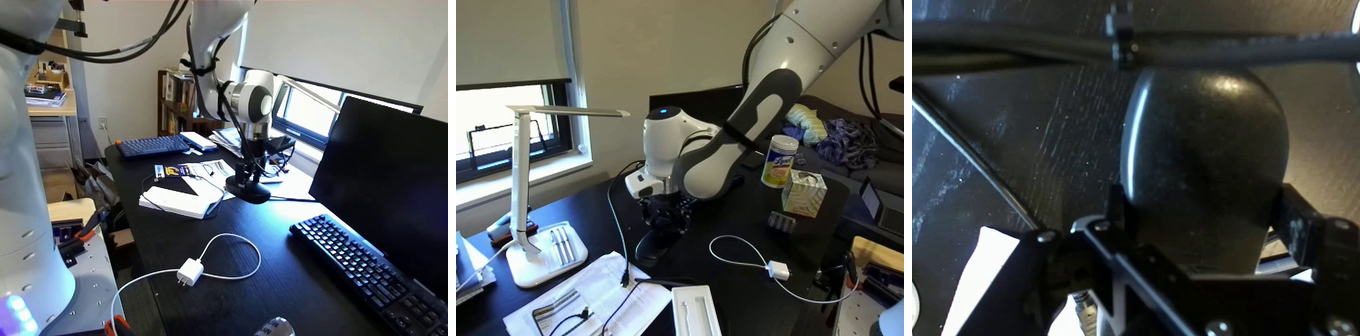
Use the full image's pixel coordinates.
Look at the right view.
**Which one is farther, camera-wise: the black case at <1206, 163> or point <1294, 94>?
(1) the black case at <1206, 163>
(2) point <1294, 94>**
(2) point <1294, 94>

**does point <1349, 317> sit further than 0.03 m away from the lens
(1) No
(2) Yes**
(2) Yes

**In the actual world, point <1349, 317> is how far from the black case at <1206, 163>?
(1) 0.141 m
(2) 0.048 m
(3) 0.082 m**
(3) 0.082 m

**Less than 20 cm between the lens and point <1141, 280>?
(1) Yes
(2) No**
(1) Yes

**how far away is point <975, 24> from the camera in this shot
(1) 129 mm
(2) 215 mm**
(2) 215 mm

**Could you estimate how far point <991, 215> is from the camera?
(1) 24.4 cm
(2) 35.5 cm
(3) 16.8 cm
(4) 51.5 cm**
(1) 24.4 cm

